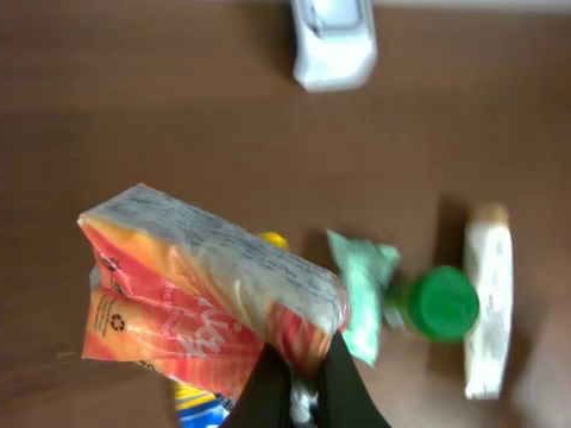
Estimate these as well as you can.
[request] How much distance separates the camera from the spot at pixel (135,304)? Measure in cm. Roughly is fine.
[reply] That's 11 cm.
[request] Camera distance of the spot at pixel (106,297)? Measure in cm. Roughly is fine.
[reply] It's roughly 11 cm from the lens.
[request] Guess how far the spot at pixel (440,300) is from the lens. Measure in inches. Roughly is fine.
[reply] That's 14 in.
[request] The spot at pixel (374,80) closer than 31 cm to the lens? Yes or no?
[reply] No
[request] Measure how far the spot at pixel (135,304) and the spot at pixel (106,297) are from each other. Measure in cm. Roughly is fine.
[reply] I get 1 cm.
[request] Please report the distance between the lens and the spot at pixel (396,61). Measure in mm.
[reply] 529 mm, roughly.
